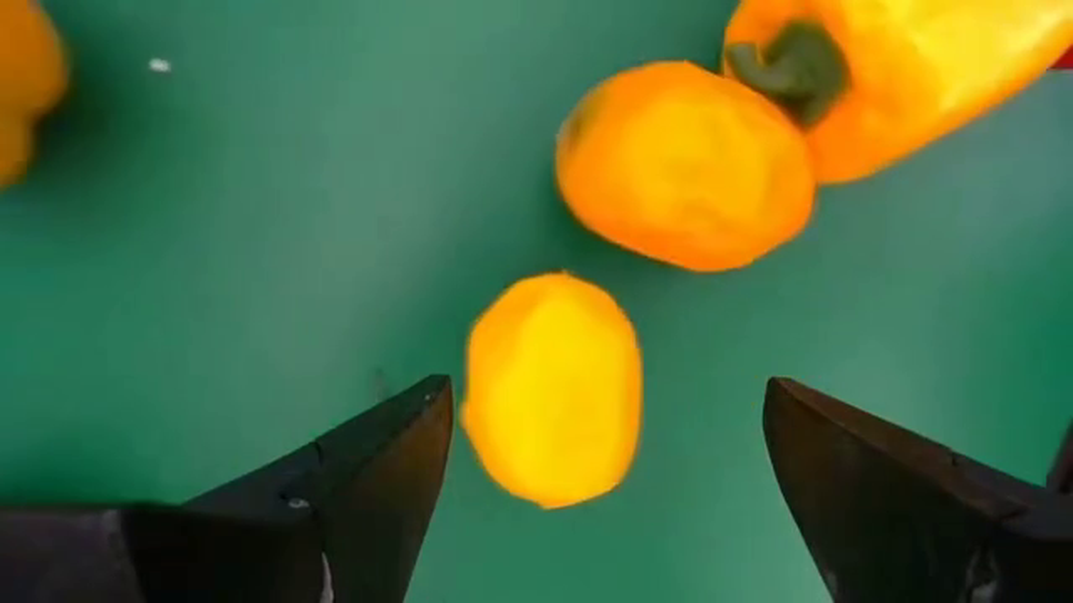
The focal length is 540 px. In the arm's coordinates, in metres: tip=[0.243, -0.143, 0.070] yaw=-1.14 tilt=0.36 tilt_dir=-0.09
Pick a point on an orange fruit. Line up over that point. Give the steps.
Orange fruit: at (554, 354)
Going straight down, the gripper lands at: (558, 375)
Offset right in the picture ≈ -0.002 m
Offset up in the picture ≈ 0.006 m
Picture right, in the arm's axes = (cos(yaw), sin(yaw)) = (cos(-1.14), sin(-1.14)) = (0.418, -0.909)
Picture up, in the arm's axes = (-sin(yaw), cos(yaw)) = (0.909, 0.418)
Move = offset right × picture right + offset up × picture up = -0.002 × (0.418, -0.909) + 0.006 × (0.909, 0.418) = (0.005, 0.004) m
New position = tip + move = (0.243, -0.143) + (0.005, 0.004) = (0.248, -0.139) m
Distance to move = √(0.005² + 0.004²) = 0.006 m
Lined up before the move (within 0.02 m)? 0.006 < 0.02, so yes
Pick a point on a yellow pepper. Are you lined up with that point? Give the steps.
Yellow pepper: at (881, 69)
Going straight down, the gripper lands at: (558, 375)
Offset right in the picture ≈ 0.083 m
Offset up in the picture ≈ 0.080 m
Picture right, in the arm's axes = (cos(yaw), sin(yaw)) = (cos(-1.14), sin(-1.14)) = (0.418, -0.909)
Picture up, in the arm's axes = (-sin(yaw), cos(yaw)) = (0.909, 0.418)
Move = offset right × picture right + offset up × picture up = 0.083 × (0.418, -0.909) + 0.080 × (0.909, 0.418) = (0.107, -0.042) m
New position = tip + move = (0.243, -0.143) + (0.107, -0.042) = (0.350, -0.185) m
Distance to move = √(0.107² + (-0.042)²) = 0.115 m
Lined up (within 0.02 m)? 0.115 ≥ 0.02, so no
